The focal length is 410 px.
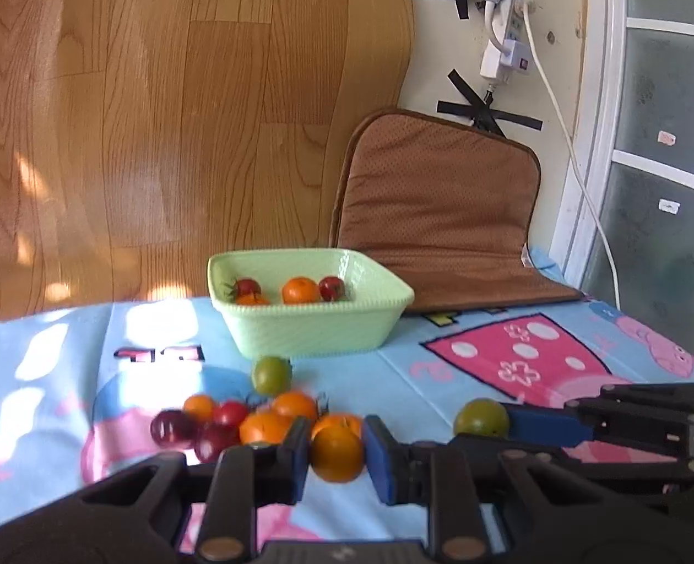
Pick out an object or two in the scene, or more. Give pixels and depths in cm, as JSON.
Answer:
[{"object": "cartoon-print cloth", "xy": [58, 349], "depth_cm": 29.7}, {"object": "green basket", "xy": [278, 332], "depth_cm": 31.5}, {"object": "orange tomato", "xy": [337, 452], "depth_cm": 13.2}]

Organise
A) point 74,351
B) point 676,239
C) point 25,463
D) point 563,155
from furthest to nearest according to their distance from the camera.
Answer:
point 563,155, point 676,239, point 74,351, point 25,463

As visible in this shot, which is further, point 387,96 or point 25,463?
point 387,96

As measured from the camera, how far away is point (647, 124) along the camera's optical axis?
54.3 cm

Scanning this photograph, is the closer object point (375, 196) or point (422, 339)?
point (422, 339)

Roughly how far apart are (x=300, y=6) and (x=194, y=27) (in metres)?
0.12

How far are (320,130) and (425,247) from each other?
23.3cm

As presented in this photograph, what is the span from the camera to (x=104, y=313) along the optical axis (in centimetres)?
36.9

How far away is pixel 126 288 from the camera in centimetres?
43.2

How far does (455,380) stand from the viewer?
1.070 feet

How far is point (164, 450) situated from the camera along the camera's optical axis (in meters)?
0.22

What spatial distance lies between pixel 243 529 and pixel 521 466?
0.07 m

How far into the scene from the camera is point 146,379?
28.2cm

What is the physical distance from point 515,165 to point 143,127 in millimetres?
547

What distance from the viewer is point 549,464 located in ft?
0.28

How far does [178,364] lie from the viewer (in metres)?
0.31

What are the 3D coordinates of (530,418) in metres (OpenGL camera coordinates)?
(0.087, -0.062, -0.171)

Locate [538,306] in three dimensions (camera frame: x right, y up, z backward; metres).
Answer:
(0.255, -0.027, -0.505)
